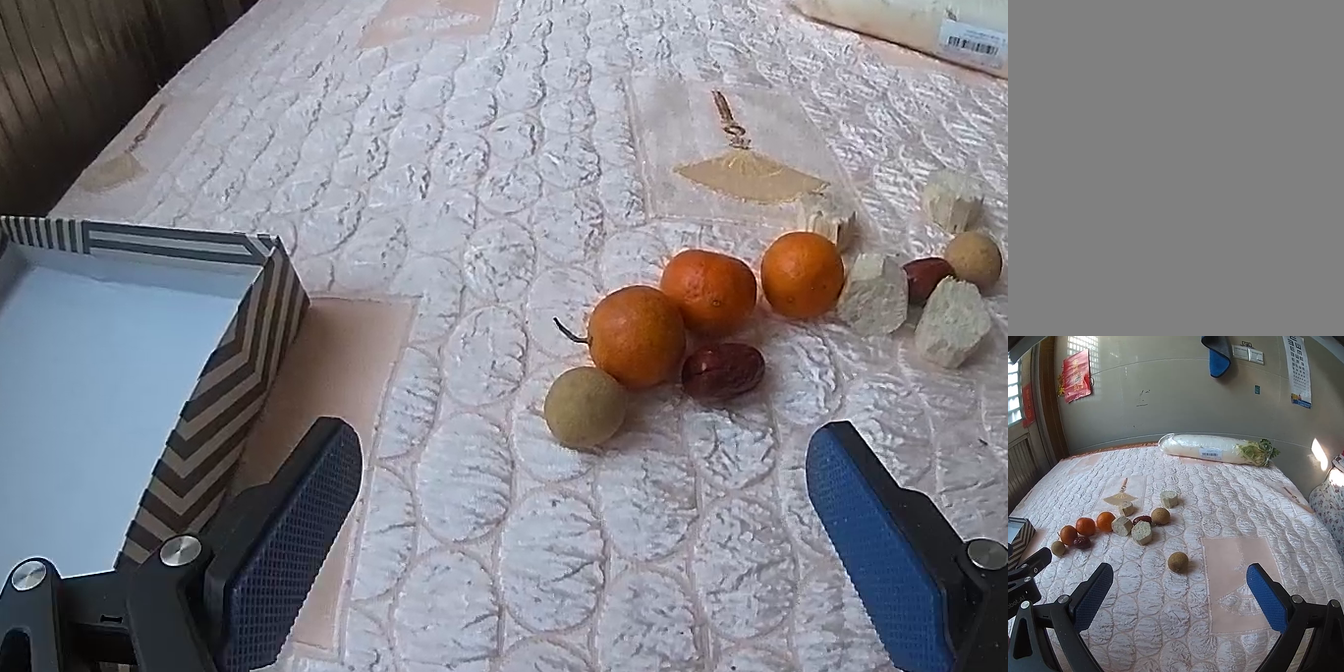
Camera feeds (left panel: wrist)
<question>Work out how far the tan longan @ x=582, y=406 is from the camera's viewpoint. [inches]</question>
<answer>Approximately 6.9 in</answer>
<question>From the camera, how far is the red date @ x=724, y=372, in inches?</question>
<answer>Approximately 7.3 in</answer>
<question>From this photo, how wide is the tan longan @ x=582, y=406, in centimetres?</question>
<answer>Approximately 2.5 cm</answer>
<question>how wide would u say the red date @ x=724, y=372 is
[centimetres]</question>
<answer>Approximately 1.9 cm</answer>
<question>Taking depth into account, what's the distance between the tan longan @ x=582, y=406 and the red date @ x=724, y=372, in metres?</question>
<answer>Approximately 0.046 m</answer>
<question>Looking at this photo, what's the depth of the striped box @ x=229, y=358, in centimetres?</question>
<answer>Approximately 16.9 cm</answer>
